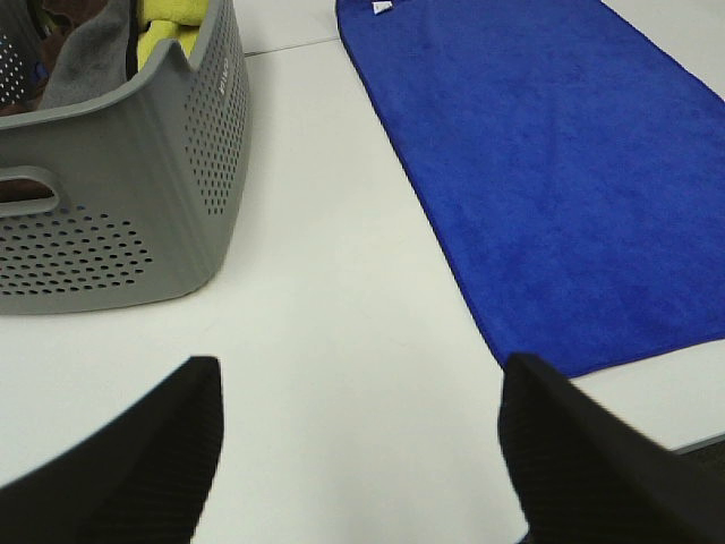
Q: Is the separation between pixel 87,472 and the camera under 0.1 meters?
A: Yep.
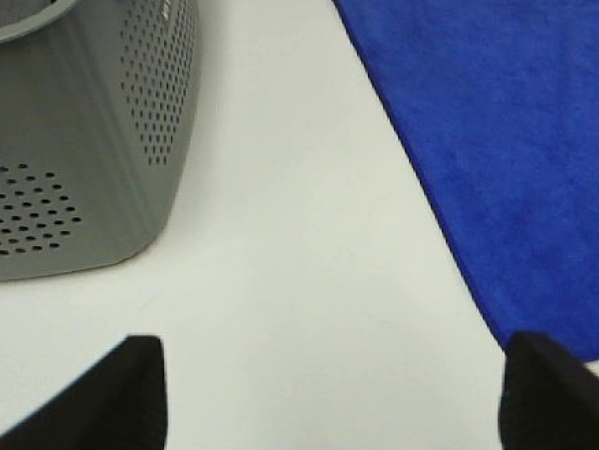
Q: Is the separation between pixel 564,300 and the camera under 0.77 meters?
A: Yep.
